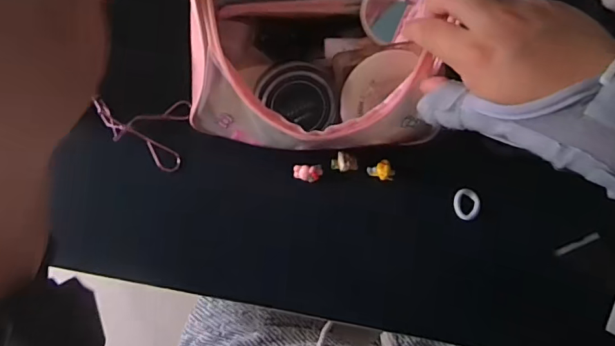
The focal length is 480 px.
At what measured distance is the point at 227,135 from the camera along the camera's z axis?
0.415 meters

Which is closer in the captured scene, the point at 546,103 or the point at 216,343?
the point at 546,103

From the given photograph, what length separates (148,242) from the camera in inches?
24.08

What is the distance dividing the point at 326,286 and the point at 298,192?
0.133m

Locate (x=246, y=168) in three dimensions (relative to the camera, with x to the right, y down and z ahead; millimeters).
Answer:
(-83, -7, 648)

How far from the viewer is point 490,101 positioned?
29.2cm

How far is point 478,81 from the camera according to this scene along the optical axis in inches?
11.39

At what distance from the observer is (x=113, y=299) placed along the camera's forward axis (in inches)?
45.23

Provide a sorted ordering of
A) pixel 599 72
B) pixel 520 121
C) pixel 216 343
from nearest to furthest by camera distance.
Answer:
pixel 599 72, pixel 520 121, pixel 216 343

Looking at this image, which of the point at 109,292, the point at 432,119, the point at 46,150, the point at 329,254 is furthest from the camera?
the point at 109,292

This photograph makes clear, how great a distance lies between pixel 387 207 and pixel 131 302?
2.657 feet

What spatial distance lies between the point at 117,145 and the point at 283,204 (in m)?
0.226

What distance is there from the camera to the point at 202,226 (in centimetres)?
64.1

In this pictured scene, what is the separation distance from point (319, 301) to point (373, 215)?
0.136m

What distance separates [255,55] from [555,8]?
243 mm

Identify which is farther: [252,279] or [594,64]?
[252,279]

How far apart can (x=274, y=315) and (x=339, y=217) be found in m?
0.154

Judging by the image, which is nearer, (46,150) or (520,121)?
(46,150)

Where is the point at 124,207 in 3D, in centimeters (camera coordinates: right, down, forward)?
(-22.7, 4.3, 59.2)

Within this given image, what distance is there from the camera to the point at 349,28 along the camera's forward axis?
0.442 metres

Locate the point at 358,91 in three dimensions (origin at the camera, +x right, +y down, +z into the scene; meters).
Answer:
(0.041, -0.067, 0.389)

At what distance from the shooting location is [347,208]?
0.642 metres

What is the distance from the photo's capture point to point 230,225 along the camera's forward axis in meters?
0.649
